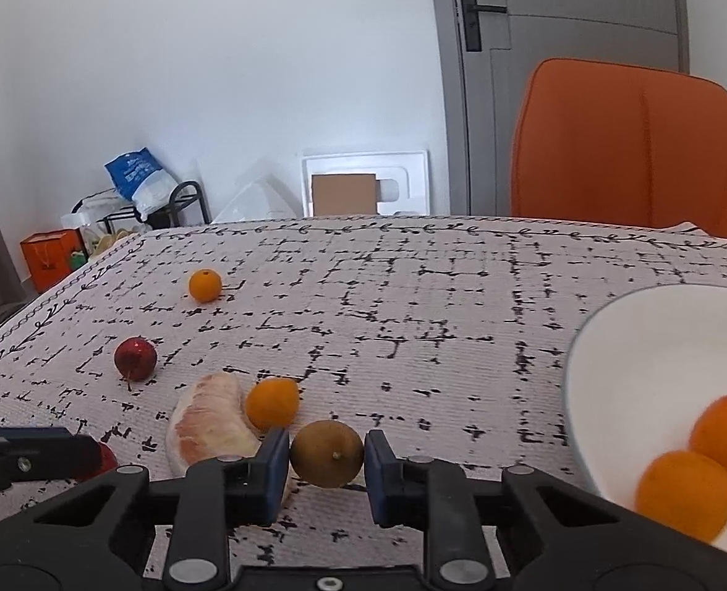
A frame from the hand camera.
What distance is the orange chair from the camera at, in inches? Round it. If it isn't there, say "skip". 23
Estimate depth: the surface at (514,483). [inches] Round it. 3
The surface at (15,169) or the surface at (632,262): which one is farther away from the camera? surface at (15,169)
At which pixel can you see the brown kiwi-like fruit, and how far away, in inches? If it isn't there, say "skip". (326,453), 5in
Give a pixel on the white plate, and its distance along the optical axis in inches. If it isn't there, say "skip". (645,347), 8in
